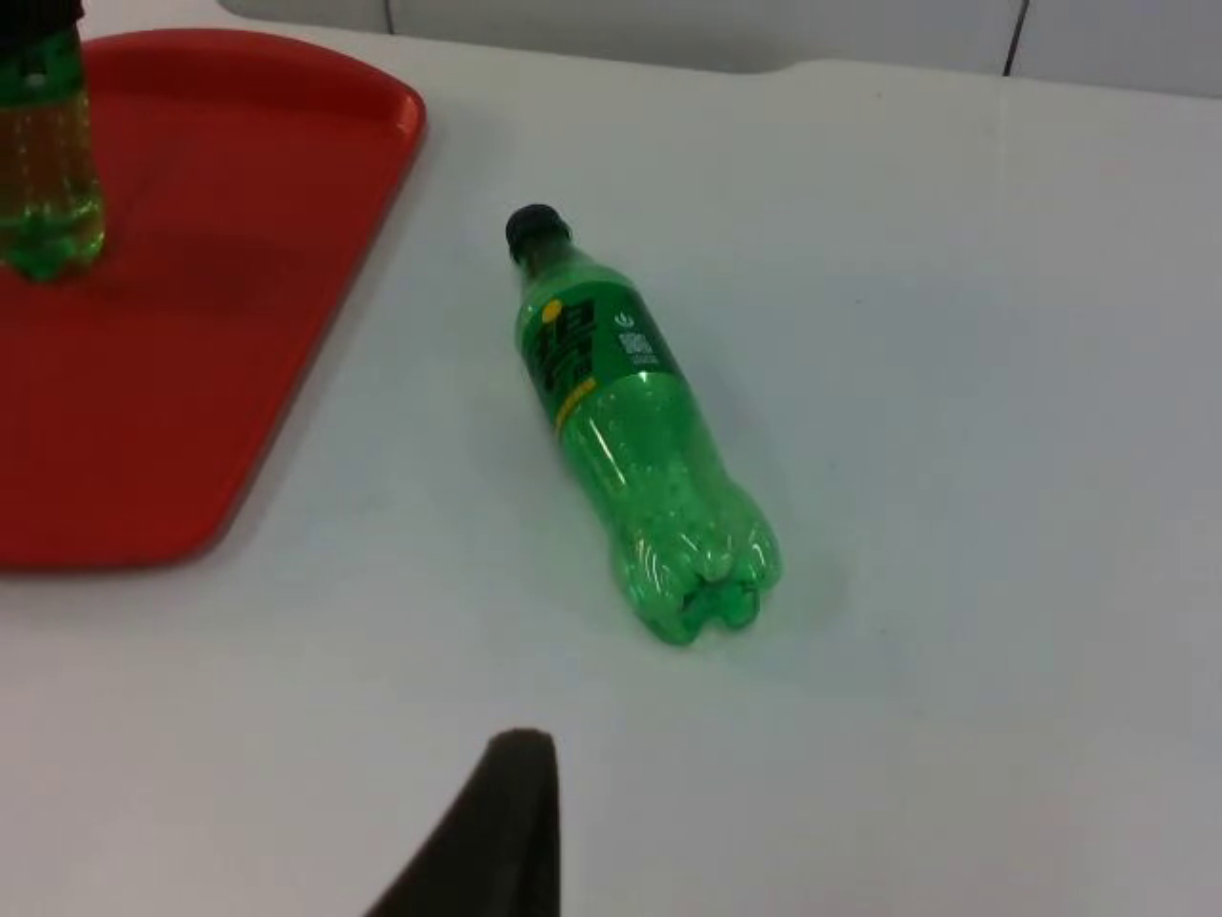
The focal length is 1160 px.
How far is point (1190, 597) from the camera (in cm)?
46.8
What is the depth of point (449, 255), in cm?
61.2
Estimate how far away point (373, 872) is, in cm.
39.8
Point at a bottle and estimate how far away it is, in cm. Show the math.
Position in the image: (694, 543)
Opposite edges: (566, 455), (688, 386)
Size in pixels = √((688 − 566)² + (455 − 386)²) = 140 px
Actual size ≈ 5.7 cm
Distance from the camera = focal length × actual size / size in pixels = 1160 × 5.7 / 140 = 47.2 cm
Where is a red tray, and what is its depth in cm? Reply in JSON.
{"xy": [256, 153], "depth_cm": 66.7}
